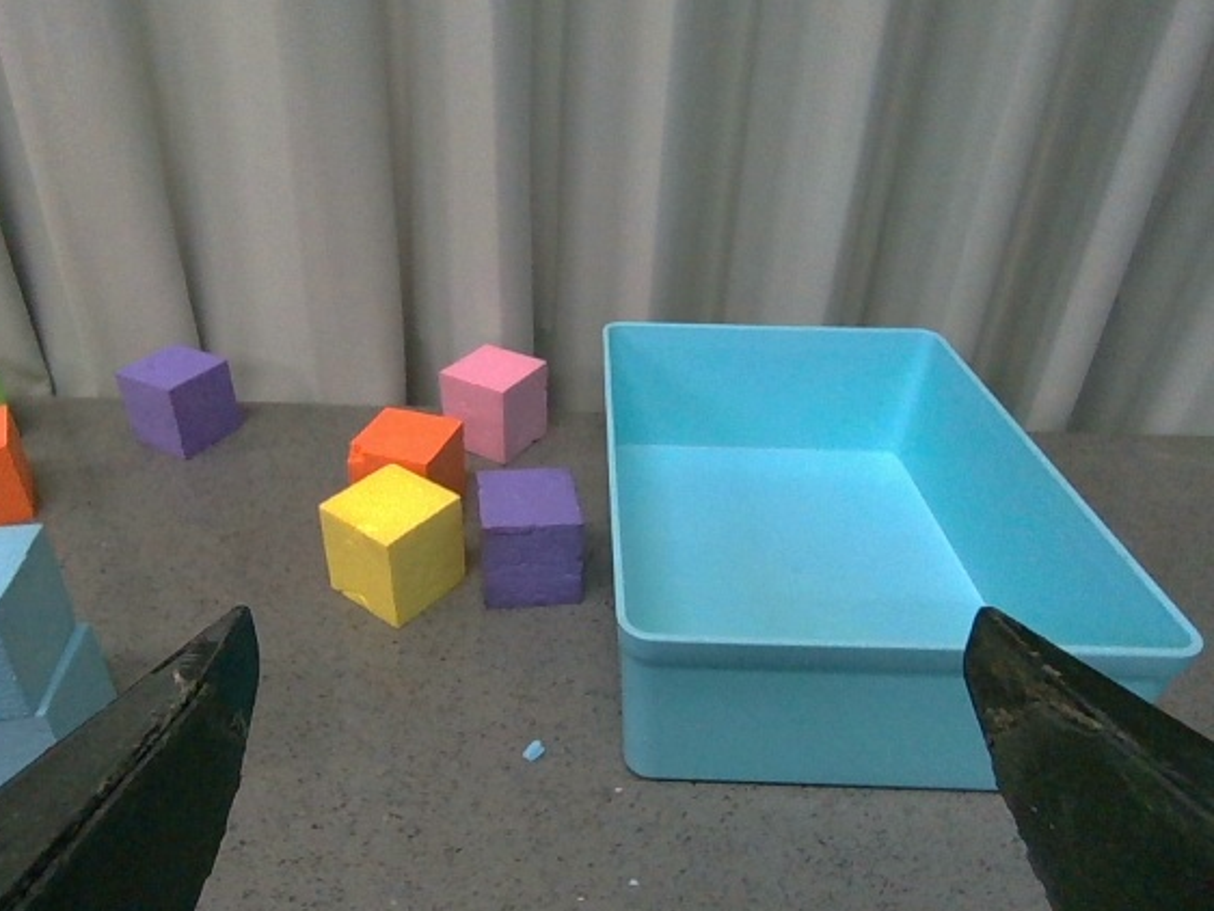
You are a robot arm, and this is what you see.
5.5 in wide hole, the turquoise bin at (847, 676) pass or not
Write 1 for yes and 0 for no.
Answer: 0
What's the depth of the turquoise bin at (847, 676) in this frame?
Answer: Depth: 353 mm.
